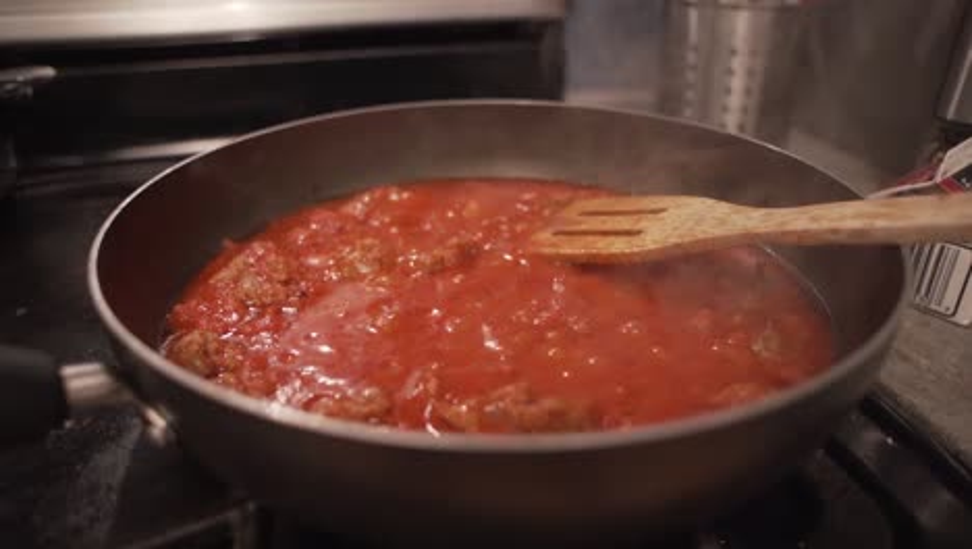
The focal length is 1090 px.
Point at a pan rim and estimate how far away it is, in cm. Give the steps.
Position in the image: (480, 437)
Endpoints: (94, 300), (879, 350)
Apparent size = sqrt((879 - 94)^2 + (350 - 300)^2) = 787 px
Real size: about 27.5 cm
Distance from the camera = focal length * real size / apparent size = 1090 * 27.5 / 787 = 38.1 cm
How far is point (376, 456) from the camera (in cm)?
38.2
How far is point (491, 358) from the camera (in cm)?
54.3
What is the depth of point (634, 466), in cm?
38.2
